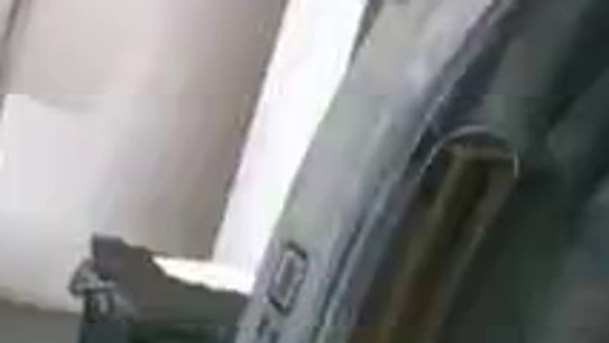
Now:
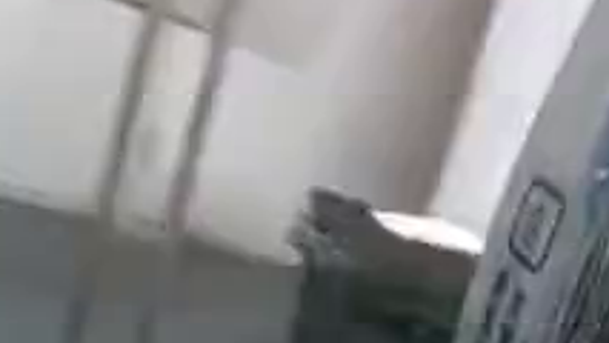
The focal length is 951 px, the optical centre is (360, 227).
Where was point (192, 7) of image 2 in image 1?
out of view
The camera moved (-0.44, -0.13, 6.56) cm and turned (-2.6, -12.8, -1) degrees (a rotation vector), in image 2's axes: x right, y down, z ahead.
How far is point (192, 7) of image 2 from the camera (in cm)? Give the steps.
Match in image 1: out of view, so can't triangulate
Depth by eye ≈ 142.3 cm
